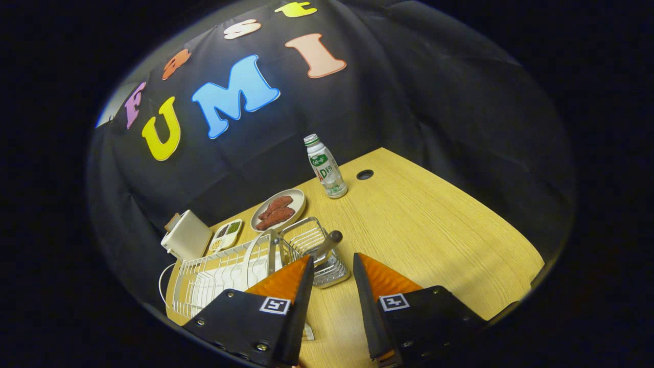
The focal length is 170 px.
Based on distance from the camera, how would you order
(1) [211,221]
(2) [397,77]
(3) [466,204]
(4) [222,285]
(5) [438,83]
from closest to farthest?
(3) [466,204] < (4) [222,285] < (5) [438,83] < (2) [397,77] < (1) [211,221]

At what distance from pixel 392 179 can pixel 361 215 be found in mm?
155

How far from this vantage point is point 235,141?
1.828 feet

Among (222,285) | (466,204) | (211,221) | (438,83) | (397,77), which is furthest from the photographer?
(211,221)

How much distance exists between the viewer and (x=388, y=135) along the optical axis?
0.678m

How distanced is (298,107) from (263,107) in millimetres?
134

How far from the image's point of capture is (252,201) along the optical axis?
68.4 centimetres

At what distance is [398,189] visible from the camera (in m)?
0.389

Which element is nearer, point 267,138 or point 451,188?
point 451,188

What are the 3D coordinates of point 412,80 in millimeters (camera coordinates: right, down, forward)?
(333, -522, 483)

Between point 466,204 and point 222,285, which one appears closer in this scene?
point 466,204

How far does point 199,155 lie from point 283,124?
400 millimetres

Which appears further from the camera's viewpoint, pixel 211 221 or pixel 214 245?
pixel 211 221

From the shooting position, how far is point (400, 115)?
63.5cm

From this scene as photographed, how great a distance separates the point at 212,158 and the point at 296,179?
38.4 cm

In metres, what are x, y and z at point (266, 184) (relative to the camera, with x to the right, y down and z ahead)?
(-0.275, -0.031, 0.665)

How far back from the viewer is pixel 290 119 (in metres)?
0.566

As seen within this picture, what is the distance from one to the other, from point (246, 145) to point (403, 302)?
2.262ft

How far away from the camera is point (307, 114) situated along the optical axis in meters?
0.571

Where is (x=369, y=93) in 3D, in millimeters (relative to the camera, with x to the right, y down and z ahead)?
(155, -460, 568)

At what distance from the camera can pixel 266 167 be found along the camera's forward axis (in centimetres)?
63.5

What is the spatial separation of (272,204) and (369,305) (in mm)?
538

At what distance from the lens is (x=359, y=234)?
0.316 m
